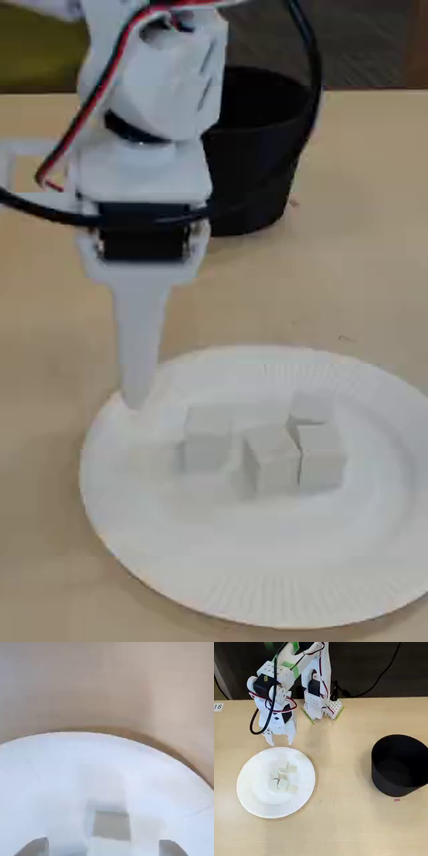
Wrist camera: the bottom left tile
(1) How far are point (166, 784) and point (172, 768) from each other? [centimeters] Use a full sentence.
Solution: The estimated distance from point (172, 768) to point (166, 784) is 0.8 centimeters.
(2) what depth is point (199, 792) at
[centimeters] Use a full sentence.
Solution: From where the picture was taken, point (199, 792) is about 16.6 centimeters away.
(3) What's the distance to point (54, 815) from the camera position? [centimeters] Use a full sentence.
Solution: The camera sees point (54, 815) at a depth of 17.3 centimeters.
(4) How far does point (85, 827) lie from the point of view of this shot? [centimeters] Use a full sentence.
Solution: Along the camera's viewing axis, point (85, 827) is 17.7 centimeters out.
